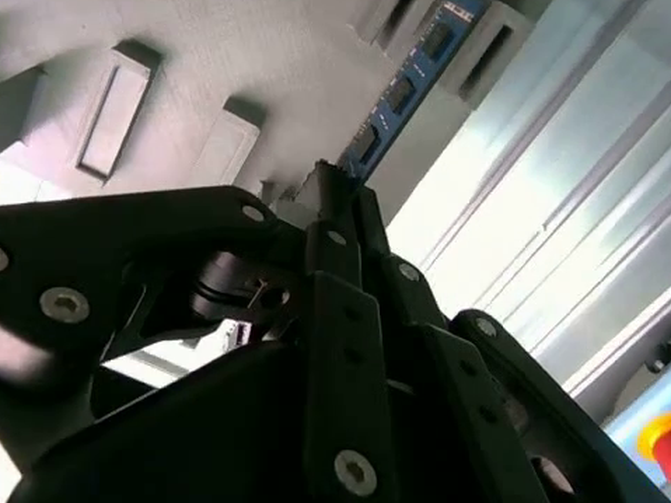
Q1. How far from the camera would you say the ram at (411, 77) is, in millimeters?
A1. 156 millimeters

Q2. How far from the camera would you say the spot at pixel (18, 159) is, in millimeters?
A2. 235 millimeters

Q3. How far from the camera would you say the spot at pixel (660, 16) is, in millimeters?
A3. 220 millimeters

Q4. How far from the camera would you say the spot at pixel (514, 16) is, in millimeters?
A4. 190 millimeters

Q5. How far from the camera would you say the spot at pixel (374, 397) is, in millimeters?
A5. 81 millimeters

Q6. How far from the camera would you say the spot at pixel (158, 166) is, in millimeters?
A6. 238 millimeters

